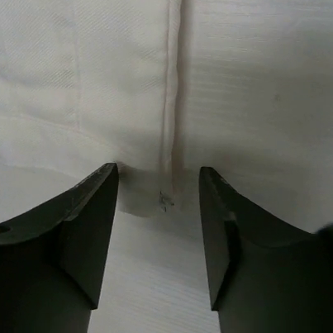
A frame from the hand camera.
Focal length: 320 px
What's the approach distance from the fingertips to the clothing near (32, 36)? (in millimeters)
About 47 mm, forward only.
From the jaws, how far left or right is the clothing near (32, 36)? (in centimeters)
Approximately 5.7 cm to the left.
